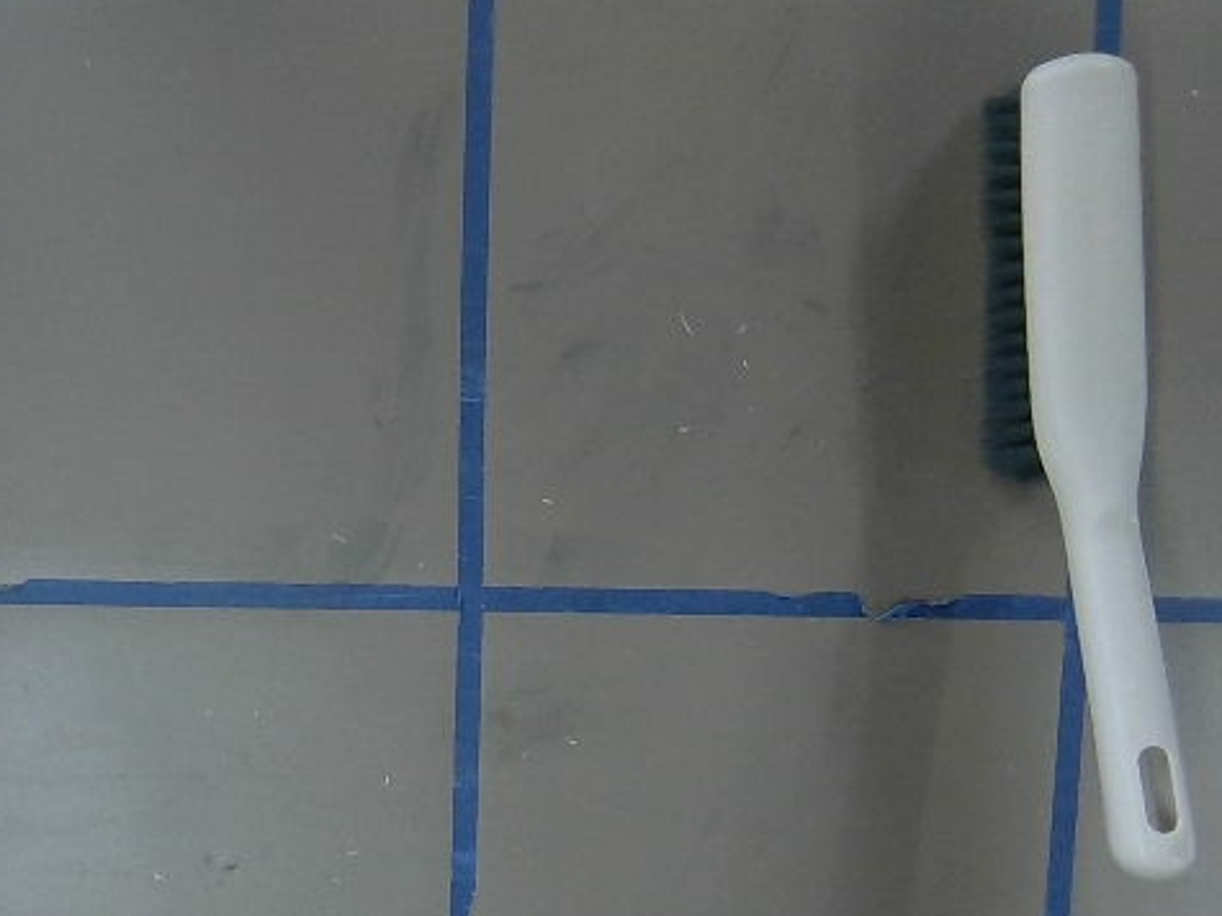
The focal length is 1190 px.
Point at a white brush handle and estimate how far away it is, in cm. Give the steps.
Location: (1084, 168)
Endpoints: (1070, 58), (1131, 872)
Span in pixels = sqrt((1131 - 1070)^2 + (872 - 58)^2) = 816 px
Actual span: about 27.1 cm
Depth = focal length * actual span / span in pixels = 1190 * 27.1 / 816 = 39.5 cm
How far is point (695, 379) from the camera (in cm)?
45.8
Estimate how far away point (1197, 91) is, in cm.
44.5
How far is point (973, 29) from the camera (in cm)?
44.4
